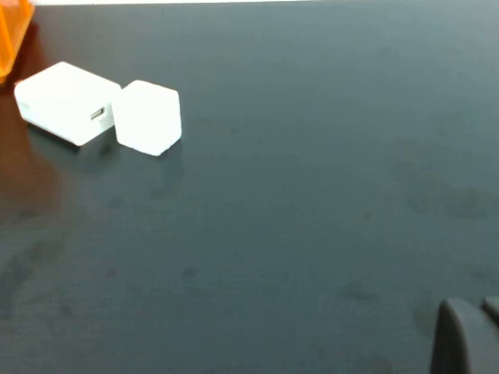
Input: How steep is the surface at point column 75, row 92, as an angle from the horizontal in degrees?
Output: 5°
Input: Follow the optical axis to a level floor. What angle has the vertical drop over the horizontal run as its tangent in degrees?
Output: 41°
